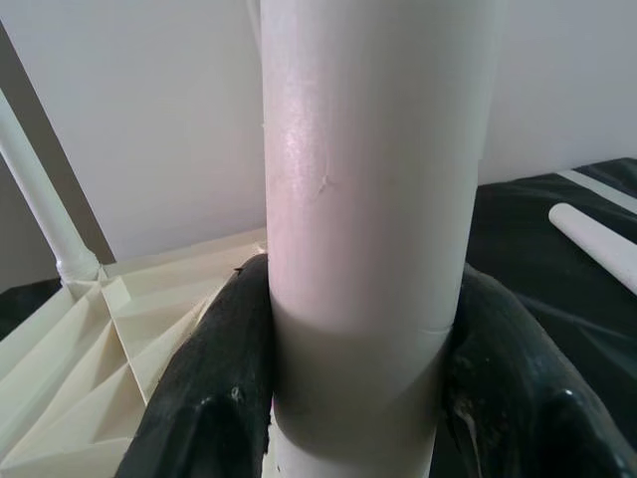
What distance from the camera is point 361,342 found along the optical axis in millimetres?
63

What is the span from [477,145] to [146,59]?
21.48 inches

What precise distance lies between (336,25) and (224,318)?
0.047 m

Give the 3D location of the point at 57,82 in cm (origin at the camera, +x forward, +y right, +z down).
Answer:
(52.7, -34.6, -19.9)

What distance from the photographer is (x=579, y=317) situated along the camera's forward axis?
315mm

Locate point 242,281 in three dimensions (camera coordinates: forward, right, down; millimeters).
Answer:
(75, -15, 9)

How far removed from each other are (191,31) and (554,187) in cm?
49.4

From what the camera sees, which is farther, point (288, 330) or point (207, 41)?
point (207, 41)

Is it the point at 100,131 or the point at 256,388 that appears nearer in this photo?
the point at 256,388

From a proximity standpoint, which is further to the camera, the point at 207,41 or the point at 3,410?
the point at 207,41

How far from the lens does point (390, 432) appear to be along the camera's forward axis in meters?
0.071

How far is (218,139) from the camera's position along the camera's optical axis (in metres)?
0.533

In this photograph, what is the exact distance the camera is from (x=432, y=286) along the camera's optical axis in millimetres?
62

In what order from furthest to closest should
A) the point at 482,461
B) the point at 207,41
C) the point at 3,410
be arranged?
the point at 207,41 → the point at 3,410 → the point at 482,461

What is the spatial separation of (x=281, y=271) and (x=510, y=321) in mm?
37

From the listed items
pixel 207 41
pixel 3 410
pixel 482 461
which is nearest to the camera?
pixel 482 461

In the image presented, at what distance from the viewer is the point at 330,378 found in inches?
2.63

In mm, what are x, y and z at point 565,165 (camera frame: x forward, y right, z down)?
(523, 319, -88)

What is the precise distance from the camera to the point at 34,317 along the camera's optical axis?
16.40 inches

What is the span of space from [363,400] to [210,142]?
0.514m

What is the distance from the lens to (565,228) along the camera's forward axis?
16.96 inches

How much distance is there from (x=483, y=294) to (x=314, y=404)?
3.5 centimetres

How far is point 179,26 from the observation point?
1.580ft
